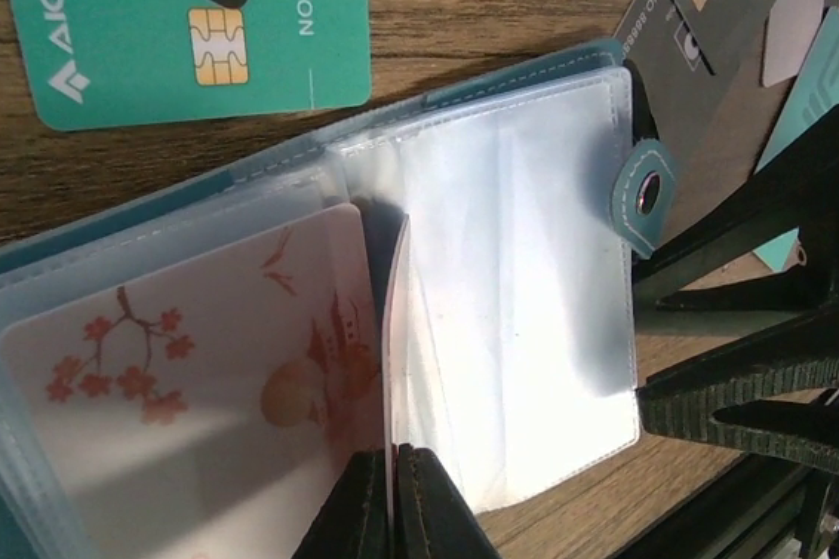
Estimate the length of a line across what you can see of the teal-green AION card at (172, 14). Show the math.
Physical size ≈ 5.3 cm
Edges: (15, 21), (366, 7)
Size in the image = sqrt((366 - 15)^2 + (21 - 7)^2) = 351 px
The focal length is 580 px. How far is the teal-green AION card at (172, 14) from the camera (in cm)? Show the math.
Depth = focal length * physical size / size in the image = 580 * 5.3 / 351 = 8.8 cm
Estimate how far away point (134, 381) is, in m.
0.084
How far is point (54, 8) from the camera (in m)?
0.076
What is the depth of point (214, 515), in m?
0.097
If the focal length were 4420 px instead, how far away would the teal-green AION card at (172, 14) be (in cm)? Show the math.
Depth = focal length * physical size / size in the image = 4420 * 5.3 / 351 = 66.7 cm
